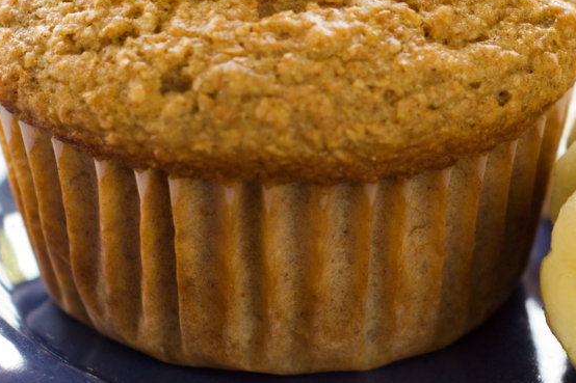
What is the Euclidean distance between the muffin located at column 279, row 99 and the pleated cupcake wrapper located at column 278, row 253? 0.022 m.
What distance separates the pleated cupcake wrapper located at column 278, row 253 from the camera? 0.239 m.
